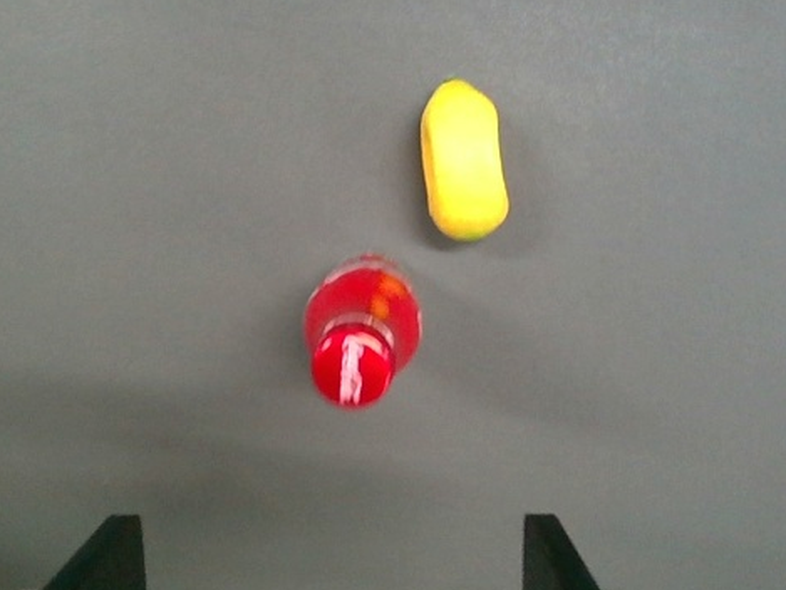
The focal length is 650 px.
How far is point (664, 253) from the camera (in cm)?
37.9
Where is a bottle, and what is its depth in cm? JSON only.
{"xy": [364, 314], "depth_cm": 22.5}
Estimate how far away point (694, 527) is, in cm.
40.5
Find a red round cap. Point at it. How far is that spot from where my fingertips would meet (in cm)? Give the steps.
Where the fingertips would meet: pixel (326, 527), depth: about 15.5 cm
Red round cap: pixel (352, 364), depth: about 20.5 cm
Forward = object depth - fingertip depth = 20.5 - 15.5 = 5.0 cm
Right of the fingertips: about 0.5 cm
Down from the fingertips: about -3.5 cm
Total distance = sqrt(forward^2 + right^2 + down^2) = sqrt(5.0^2 + 0.5^2 + (-3.5)^2) = 6.1 cm
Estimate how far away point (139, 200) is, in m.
0.380
